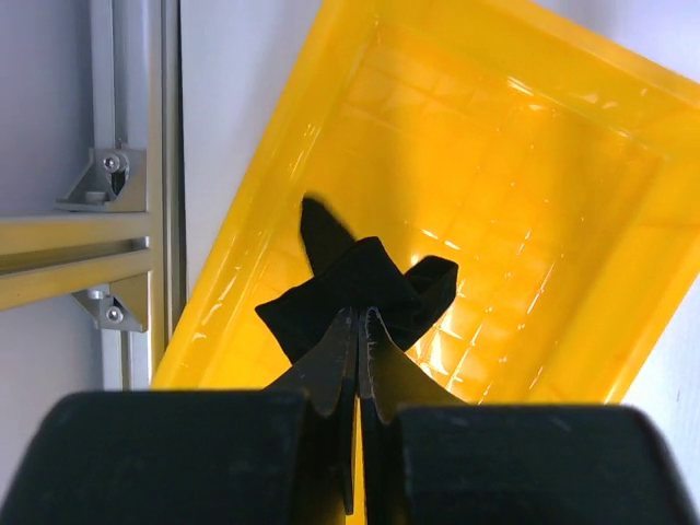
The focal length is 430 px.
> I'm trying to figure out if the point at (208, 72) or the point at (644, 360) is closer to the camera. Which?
the point at (644, 360)
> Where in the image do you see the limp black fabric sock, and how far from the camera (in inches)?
(383, 279), 6.8 inches
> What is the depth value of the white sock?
can't see any white sock
